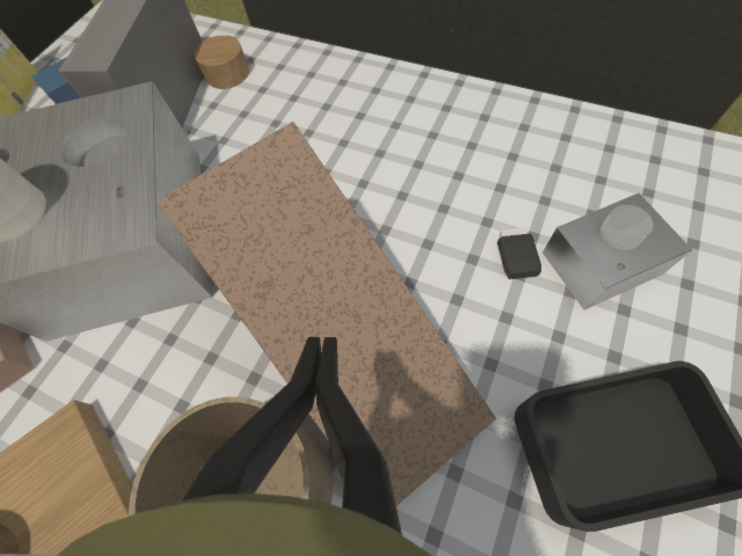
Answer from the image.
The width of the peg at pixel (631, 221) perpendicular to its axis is 2.5 cm.
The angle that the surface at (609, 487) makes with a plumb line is 90 deg.
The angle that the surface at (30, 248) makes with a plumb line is 90 deg.
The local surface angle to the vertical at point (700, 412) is 0 deg.
